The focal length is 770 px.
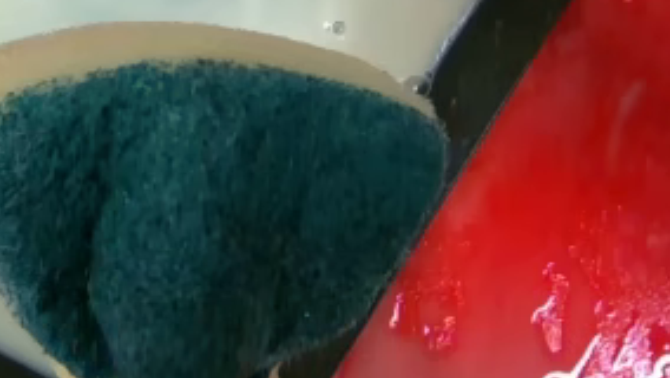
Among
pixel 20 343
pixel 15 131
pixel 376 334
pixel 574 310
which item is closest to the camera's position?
pixel 15 131

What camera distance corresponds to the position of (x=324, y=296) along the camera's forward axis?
0.088 metres

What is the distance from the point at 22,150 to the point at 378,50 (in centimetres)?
19.3

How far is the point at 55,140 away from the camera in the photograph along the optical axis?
0.070 m

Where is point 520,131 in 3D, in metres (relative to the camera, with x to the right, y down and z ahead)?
(0.061, -0.020, 0.276)

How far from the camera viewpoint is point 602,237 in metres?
0.294

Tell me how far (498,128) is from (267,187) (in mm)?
205

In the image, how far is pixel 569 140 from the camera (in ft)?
0.926

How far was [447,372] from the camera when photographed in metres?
0.285

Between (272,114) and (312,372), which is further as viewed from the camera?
(312,372)

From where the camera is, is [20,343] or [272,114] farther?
[20,343]

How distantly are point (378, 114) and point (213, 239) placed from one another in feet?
0.072

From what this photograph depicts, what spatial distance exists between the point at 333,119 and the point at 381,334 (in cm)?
20.3

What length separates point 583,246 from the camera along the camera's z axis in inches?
11.50

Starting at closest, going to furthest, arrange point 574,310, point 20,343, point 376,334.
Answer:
point 20,343, point 376,334, point 574,310

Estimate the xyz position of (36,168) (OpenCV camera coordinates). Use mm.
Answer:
(-29, -2, 70)

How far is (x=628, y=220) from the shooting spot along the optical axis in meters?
0.296

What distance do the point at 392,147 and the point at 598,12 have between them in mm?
216

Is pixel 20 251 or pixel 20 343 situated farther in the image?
pixel 20 343

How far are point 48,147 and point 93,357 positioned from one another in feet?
0.080

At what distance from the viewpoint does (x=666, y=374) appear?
313 mm

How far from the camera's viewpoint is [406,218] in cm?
8.9

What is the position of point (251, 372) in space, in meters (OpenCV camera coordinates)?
(-0.009, 0.020, 0.085)
